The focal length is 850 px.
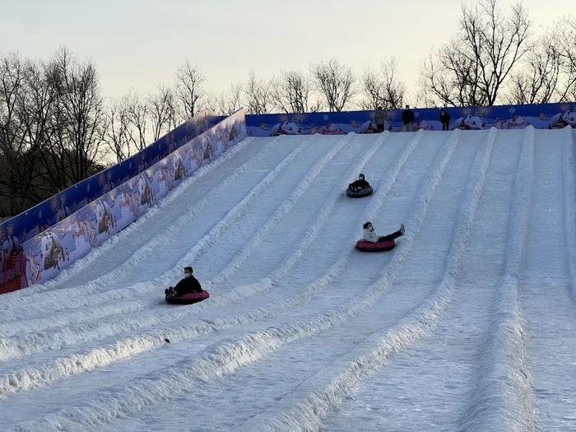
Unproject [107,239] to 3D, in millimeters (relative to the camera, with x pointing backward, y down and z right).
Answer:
(-18438, 497, -3895)

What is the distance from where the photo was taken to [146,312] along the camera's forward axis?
11.8 m

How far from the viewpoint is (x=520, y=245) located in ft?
54.1

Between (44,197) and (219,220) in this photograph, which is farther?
(44,197)

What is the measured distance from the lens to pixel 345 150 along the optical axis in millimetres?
25609

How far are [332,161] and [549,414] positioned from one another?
61.3ft

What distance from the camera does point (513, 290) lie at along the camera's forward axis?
1305cm

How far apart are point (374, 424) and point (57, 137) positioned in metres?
34.5

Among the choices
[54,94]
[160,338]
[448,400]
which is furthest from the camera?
[54,94]

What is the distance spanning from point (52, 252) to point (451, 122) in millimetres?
15288

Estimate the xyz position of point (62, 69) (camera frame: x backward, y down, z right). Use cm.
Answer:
(-3828, -656, -1008)

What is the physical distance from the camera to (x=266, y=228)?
747 inches

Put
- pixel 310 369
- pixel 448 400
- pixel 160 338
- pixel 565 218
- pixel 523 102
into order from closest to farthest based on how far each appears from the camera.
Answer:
pixel 448 400
pixel 310 369
pixel 160 338
pixel 565 218
pixel 523 102

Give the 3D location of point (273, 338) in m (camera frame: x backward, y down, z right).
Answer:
(-9.18, 1.32, -0.15)

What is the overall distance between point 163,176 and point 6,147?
18.6 meters

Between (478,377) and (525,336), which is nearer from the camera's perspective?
(478,377)

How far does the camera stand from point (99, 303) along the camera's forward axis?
12727mm

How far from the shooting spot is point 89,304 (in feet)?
41.2

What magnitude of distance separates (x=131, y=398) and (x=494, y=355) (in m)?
3.60

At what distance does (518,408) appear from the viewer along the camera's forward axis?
602cm

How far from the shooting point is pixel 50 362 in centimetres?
751

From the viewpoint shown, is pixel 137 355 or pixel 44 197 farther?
pixel 44 197

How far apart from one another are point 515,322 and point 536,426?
4544 mm
